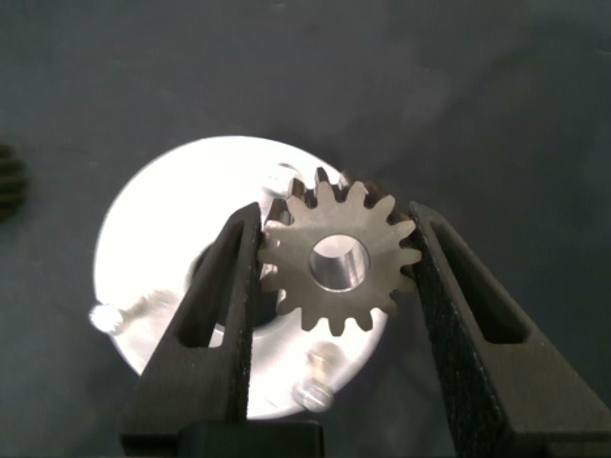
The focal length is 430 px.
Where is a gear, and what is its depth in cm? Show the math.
Location: (335, 285)
Opposite edges: (266, 233), (414, 283)
Size in pixels = sqrt((414 - 266)^2 + (283 - 233)^2) = 156 px
Actual size ≈ 3.9 cm
Depth = focal length * actual size / size in pixels = 430 * 3.9 / 156 = 10.8 cm
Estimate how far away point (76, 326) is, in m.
0.215
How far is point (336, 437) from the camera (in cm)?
22.2
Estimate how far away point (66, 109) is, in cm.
19.9
